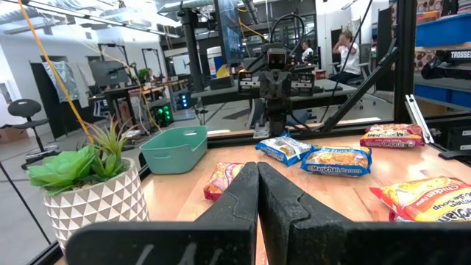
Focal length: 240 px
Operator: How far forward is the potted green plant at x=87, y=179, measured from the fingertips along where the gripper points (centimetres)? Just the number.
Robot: 19
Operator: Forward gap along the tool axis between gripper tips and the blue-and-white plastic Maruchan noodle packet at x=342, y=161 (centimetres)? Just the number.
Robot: 33
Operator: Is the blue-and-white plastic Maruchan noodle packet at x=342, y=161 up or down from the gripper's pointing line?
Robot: down
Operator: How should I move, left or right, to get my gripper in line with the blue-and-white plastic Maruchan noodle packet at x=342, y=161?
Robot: right
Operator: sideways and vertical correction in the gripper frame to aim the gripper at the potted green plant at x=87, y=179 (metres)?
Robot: 0.22 to the left, 0.12 down
